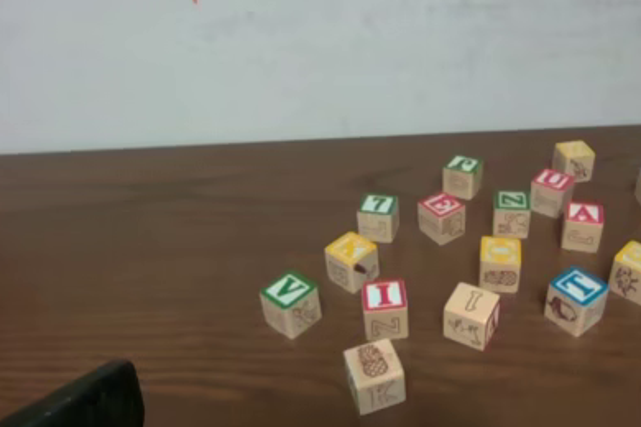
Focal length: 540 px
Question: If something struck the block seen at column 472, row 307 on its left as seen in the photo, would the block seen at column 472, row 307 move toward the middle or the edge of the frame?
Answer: the edge

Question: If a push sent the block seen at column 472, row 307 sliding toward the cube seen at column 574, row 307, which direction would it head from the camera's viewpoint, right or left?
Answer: right

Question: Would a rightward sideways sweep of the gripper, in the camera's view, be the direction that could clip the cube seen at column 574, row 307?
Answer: yes

